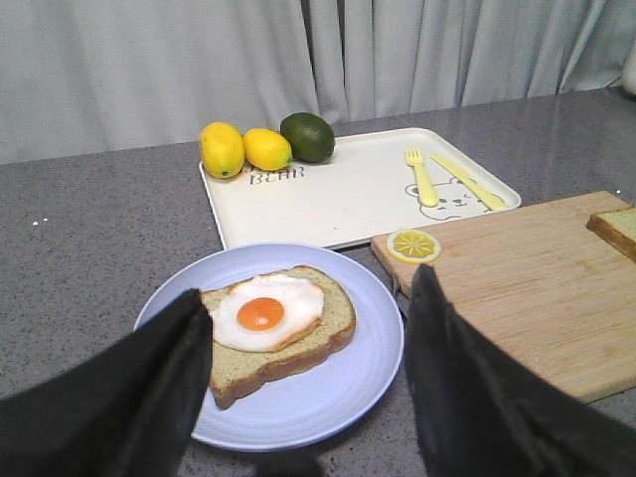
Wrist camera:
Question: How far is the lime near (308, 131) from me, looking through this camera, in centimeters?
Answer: Roughly 68.7 cm.

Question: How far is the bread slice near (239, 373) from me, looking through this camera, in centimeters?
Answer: Roughly 38.0 cm.

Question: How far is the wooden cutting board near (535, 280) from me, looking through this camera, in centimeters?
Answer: Roughly 48.2 cm.

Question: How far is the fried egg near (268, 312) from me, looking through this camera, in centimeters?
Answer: Roughly 41.5 cm.

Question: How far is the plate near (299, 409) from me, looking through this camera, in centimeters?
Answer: Roughly 37.8 cm.

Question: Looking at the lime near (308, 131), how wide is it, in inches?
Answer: Roughly 2.4 in.

